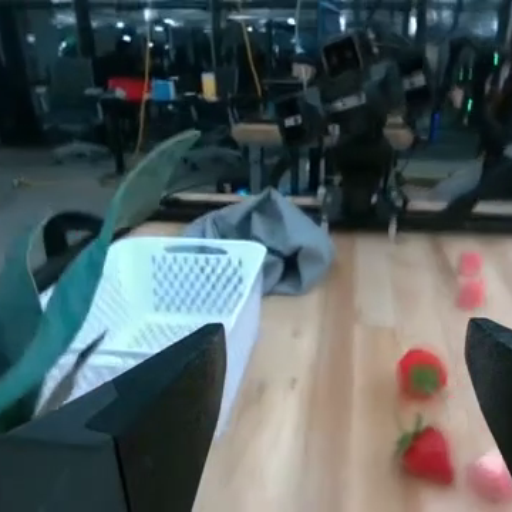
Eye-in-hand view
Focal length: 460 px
### If the gripper must move away from the pink ball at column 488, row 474, should it shift left or right in this view?
left

### If the image is revealed gradually from the bottom up, which of the pink ball or the red strawberry at column 421, row 369 appears first?
the pink ball

### If the camera were rotated 180 degrees about its viewing axis, would the pink ball appear to the right of the gripper?
no

### Using top-left origin pixel coordinates, which of the pink ball or the red strawberry at column 421, row 369 has the minimum vertical coordinate?
the red strawberry

